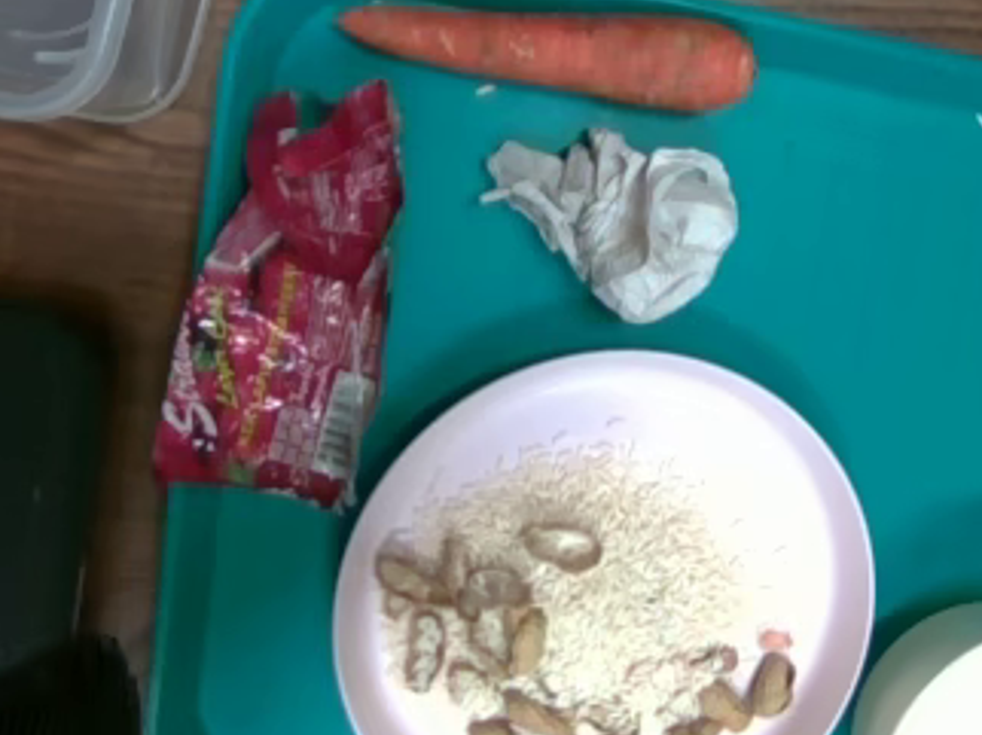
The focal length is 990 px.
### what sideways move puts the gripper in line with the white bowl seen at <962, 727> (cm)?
Right by 13.9 centimeters

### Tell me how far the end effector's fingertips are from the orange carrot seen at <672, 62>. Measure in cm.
24.2 centimeters

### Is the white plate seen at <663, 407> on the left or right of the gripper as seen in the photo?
Right

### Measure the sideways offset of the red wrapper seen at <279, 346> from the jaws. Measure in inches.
Left by 3.9 inches

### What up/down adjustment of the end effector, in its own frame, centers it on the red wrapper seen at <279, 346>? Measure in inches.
Down by 2.5 inches

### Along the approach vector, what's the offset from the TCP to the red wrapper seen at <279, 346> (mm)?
198 millimeters

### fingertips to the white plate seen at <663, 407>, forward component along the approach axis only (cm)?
22.3 centimeters

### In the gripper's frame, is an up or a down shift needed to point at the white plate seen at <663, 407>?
Down

